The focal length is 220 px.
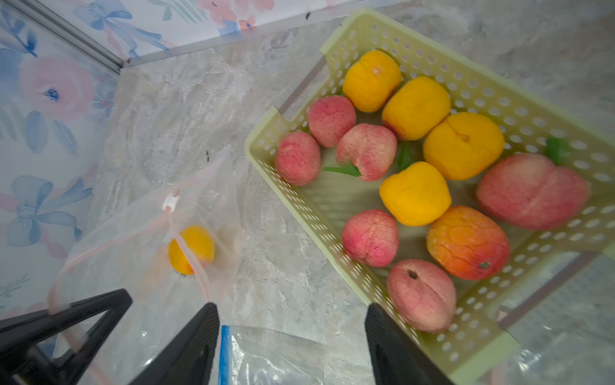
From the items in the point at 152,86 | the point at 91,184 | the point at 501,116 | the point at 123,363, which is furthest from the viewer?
the point at 91,184

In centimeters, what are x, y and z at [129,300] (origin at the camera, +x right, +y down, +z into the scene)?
(-15.5, 9.5, 20.4)

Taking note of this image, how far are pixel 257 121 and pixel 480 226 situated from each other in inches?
13.25

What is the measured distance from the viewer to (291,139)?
286mm

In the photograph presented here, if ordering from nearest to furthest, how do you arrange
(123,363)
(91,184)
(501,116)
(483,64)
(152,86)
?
(501,116), (483,64), (123,363), (152,86), (91,184)

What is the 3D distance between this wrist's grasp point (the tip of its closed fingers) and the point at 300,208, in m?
0.171

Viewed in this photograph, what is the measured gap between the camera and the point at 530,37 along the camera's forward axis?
26.4 cm

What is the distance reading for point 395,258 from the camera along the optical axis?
26.9 cm

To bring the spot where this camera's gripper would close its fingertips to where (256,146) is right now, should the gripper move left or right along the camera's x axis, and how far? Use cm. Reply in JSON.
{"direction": "left", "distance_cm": 5.0}

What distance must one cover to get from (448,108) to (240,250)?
0.327 metres

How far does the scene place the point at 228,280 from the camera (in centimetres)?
34.4

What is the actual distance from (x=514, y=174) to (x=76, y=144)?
2.704 ft

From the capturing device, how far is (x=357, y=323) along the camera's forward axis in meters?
0.273

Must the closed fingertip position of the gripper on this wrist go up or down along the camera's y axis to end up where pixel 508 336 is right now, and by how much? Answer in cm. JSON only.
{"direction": "down", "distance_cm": 5.0}

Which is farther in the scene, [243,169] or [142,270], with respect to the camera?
[142,270]

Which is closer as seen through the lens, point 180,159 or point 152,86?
point 180,159

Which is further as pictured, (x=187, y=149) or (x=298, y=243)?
(x=187, y=149)

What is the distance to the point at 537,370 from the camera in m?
0.211

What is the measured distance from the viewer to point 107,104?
1.921ft

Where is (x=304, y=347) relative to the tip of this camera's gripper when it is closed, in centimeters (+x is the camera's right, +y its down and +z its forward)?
(1.3, 14.3, 19.4)

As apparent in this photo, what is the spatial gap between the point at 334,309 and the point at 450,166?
21.2 cm

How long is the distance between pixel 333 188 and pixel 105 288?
1.633 feet

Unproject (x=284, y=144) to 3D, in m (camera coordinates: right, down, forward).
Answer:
(-0.012, -0.059, 0.288)

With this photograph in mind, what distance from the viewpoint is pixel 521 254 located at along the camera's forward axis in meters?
0.212

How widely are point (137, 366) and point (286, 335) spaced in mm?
291

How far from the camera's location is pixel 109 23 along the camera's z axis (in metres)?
0.470

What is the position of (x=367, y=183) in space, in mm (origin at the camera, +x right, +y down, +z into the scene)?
(101, -11, 297)
